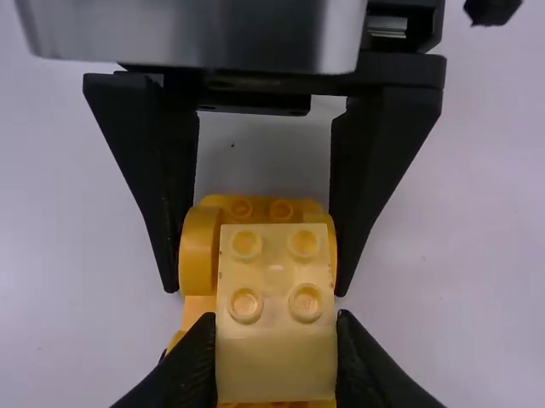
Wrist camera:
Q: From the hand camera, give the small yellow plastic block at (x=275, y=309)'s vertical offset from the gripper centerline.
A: up by 0.9 centimeters
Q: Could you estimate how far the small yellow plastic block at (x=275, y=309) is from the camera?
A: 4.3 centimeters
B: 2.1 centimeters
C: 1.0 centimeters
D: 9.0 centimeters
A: D
